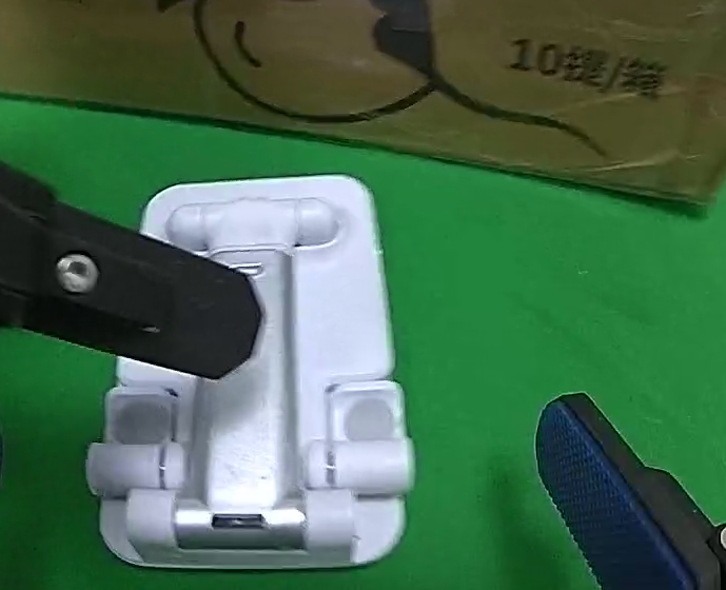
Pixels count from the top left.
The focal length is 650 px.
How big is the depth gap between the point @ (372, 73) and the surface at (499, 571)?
Approximately 51 mm.
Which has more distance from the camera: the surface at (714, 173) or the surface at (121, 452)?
The surface at (714, 173).
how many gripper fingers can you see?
there are two gripper fingers in view.
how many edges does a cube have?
twelve edges
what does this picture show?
a white folding stand lies on a green surface between two dark gripper fingers, with a brown printed package behind it.
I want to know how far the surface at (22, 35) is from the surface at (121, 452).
Approximately 164 mm.
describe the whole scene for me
a bright green surface fills most of the view, with a white folded device that looks like a phone stand lying on it. a black gripper finger reaches over it from the left, and another with a blue ridged pad comes in at the lower right. along the top is a brown package with black line art and some printed characters.
